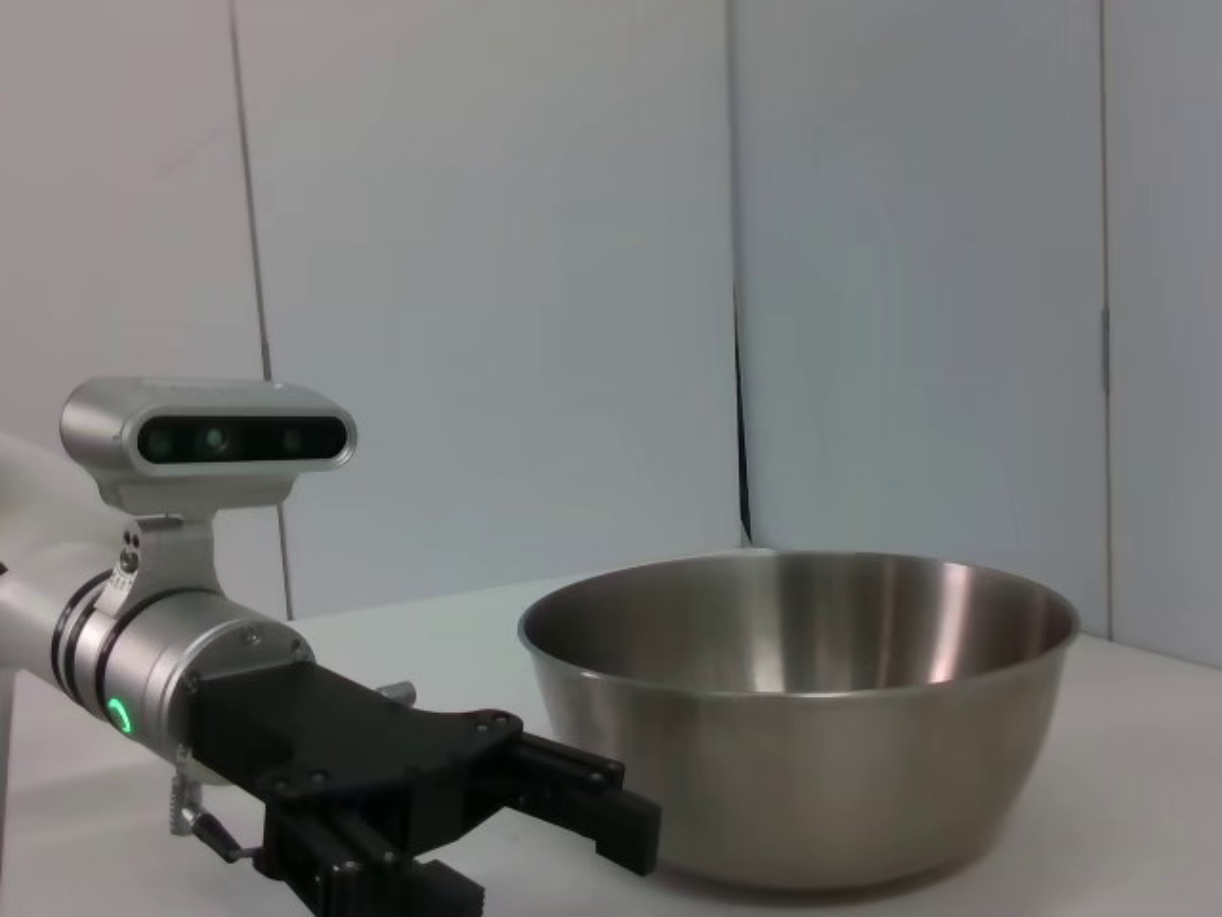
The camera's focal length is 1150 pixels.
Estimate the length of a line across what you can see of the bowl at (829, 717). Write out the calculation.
Real size ≈ 18.0 cm
Opposite edges: (552, 721), (1049, 721)
Size in pixels = 1049 - 552 = 497 px
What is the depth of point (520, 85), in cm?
91.6
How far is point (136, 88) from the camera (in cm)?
79.4
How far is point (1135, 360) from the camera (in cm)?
66.8
